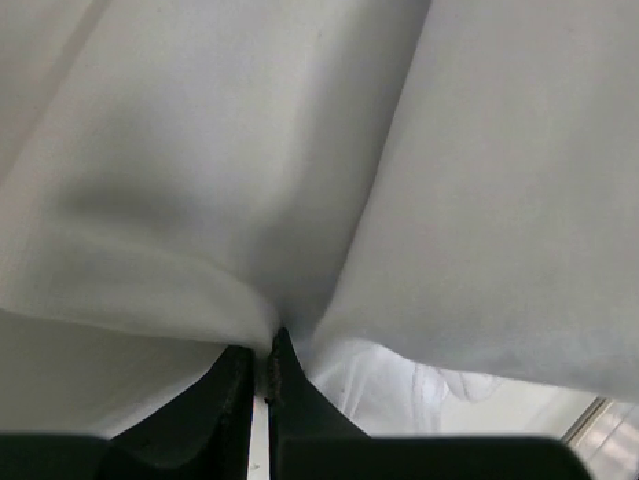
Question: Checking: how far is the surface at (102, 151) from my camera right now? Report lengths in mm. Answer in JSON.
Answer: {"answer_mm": 95}

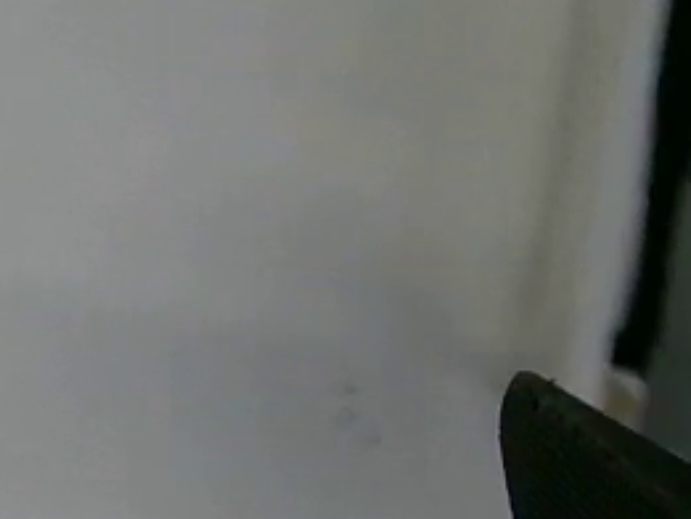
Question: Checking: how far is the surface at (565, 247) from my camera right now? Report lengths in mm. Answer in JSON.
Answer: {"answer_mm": 407}

